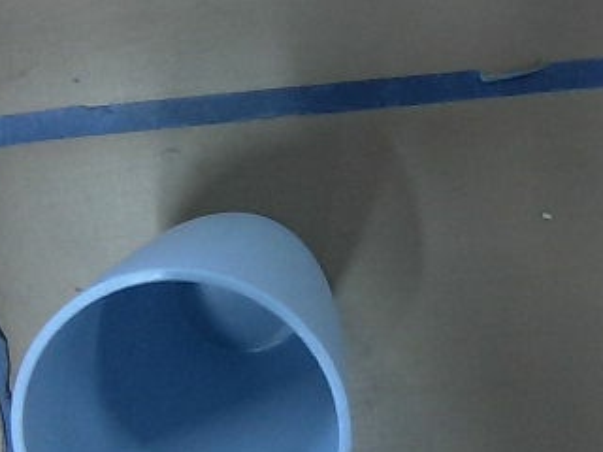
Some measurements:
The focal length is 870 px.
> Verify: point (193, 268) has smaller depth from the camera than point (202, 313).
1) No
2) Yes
2) Yes
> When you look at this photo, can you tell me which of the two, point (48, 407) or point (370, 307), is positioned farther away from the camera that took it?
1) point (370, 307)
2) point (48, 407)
1) point (370, 307)
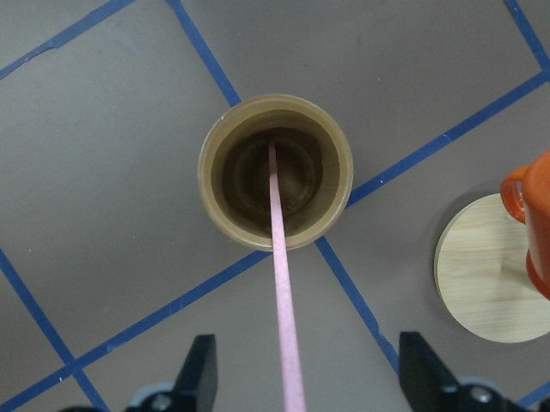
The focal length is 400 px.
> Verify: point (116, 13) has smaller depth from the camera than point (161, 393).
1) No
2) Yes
1) No
